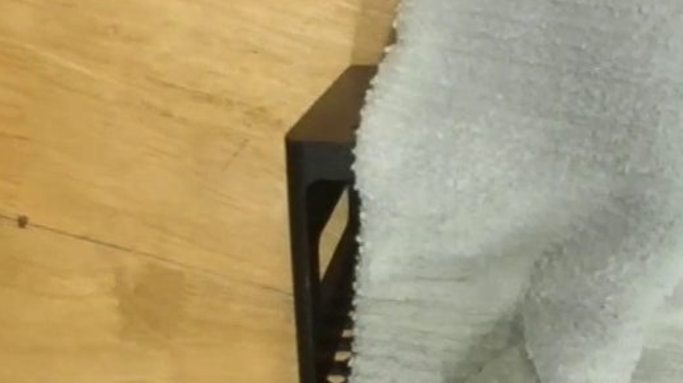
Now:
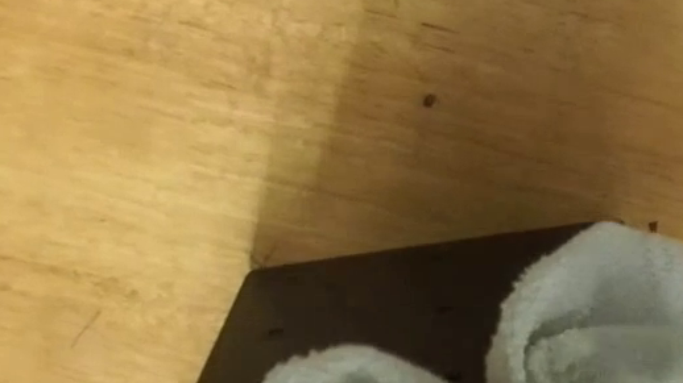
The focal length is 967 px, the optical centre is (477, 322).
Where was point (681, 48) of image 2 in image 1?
out of view
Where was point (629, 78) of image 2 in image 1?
out of view
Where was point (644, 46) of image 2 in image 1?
out of view
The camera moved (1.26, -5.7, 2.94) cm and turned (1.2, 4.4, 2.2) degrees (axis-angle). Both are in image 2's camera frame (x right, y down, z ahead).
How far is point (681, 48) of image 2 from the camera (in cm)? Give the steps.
Same point in image 1: out of view, so can't triangulate
Depth by eye ≈ 32.8 cm
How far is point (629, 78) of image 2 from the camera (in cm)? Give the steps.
Same point in image 1: out of view, so can't triangulate
Depth by eye ≈ 33.1 cm
